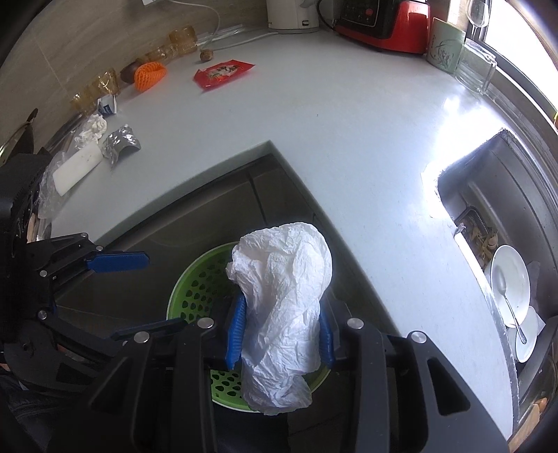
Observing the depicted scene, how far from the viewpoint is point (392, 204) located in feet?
0.528

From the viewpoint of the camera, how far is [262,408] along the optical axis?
79mm

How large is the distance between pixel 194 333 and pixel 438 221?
19.4 centimetres

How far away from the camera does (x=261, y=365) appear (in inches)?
3.02

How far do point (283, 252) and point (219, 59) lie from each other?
473 millimetres

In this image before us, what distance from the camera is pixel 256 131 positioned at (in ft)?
0.697

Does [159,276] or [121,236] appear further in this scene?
[159,276]

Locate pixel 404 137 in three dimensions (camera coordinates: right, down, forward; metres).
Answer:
(0.139, -0.101, 0.192)

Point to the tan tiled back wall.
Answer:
[70,38]

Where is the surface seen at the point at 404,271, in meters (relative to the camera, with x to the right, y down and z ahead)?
(0.093, 0.031, 0.138)

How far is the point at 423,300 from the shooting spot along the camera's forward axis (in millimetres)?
126

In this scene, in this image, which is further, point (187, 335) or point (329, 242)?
point (329, 242)

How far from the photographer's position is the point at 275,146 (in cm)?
20.0

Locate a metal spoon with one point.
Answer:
(503, 282)

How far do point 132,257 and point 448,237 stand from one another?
10.75 inches

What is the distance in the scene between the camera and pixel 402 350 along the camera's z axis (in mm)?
63

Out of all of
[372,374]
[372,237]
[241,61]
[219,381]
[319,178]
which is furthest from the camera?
[241,61]

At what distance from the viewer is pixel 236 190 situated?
0.257 metres

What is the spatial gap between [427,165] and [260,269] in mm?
196
